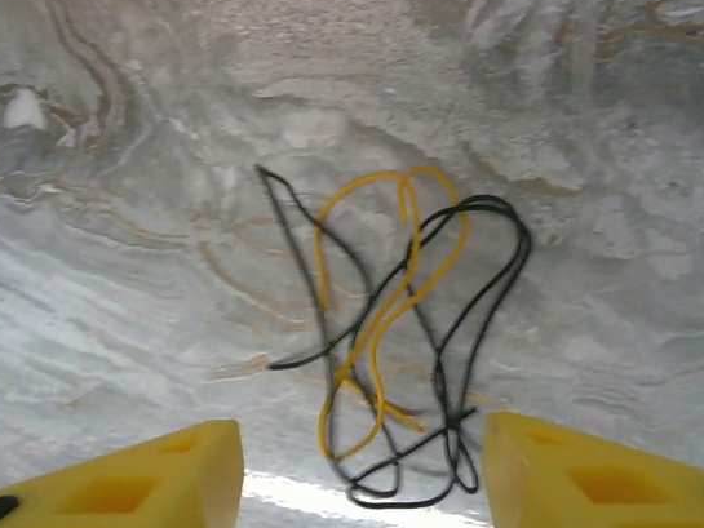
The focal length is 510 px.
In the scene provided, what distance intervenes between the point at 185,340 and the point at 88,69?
12.1 cm

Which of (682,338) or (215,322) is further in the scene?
(215,322)

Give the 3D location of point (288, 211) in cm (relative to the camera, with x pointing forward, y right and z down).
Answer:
(18.5, -2.3, -1.9)

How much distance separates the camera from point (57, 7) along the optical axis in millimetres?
213

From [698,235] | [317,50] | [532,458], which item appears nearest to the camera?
[532,458]

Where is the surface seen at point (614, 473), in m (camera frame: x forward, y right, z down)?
(0.072, 0.037, 0.030)

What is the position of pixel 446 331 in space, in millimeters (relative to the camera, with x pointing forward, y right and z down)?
(170, 32, 22)

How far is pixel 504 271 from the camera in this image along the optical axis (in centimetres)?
16.5

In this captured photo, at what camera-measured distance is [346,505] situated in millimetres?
178

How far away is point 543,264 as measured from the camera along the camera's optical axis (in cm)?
16.2

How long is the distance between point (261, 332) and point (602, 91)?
142mm

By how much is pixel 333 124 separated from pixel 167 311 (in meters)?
0.10

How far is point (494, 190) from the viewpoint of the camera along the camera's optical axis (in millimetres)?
166

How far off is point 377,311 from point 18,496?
0.12 m

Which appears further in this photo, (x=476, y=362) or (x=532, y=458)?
(x=476, y=362)

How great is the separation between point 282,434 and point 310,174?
0.10m

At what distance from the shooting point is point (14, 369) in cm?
21.6

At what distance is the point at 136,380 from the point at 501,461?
0.16 meters

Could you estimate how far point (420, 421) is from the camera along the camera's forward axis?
0.17m

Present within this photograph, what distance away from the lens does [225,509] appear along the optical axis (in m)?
0.09

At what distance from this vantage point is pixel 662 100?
0.503 feet

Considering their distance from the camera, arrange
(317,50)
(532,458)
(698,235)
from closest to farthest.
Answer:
1. (532,458)
2. (698,235)
3. (317,50)

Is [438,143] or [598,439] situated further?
[438,143]
